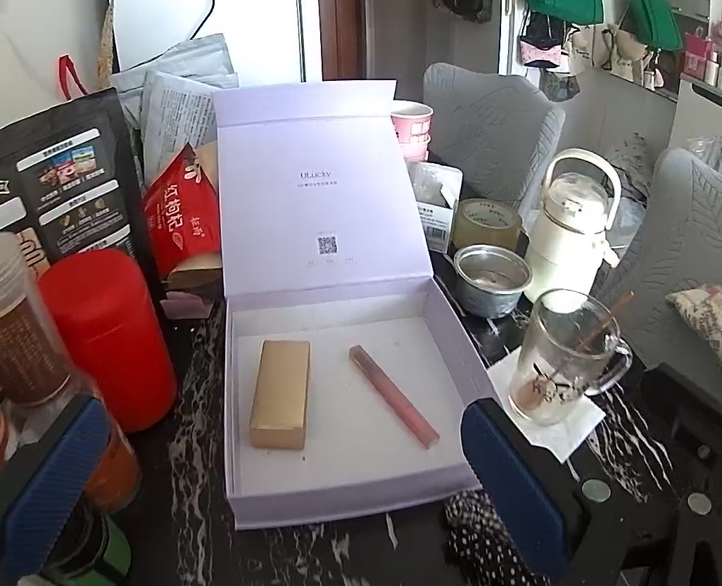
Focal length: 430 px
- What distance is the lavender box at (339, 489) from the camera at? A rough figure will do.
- 28 centimetres
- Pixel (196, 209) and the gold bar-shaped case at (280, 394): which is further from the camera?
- pixel (196, 209)
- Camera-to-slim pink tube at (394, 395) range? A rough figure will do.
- 39 centimetres
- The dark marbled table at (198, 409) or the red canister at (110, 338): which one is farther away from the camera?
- the dark marbled table
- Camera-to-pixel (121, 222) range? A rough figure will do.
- 37 centimetres
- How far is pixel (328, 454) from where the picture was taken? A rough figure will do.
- 35 centimetres
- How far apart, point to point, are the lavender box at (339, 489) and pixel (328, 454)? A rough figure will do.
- 8 centimetres
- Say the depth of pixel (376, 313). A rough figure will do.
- 48 centimetres
